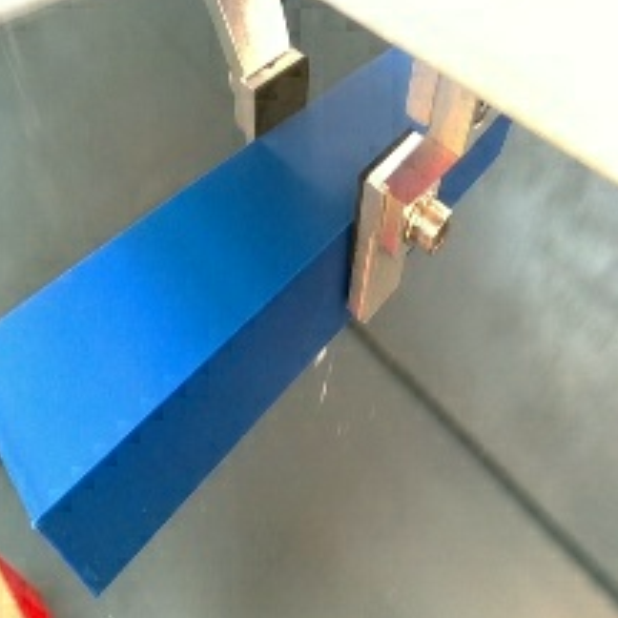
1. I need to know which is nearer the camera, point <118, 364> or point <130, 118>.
point <118, 364>
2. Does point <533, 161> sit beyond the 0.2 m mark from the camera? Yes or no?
yes
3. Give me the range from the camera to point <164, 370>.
about 0.101 m
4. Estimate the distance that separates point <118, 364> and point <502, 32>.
about 0.088 m
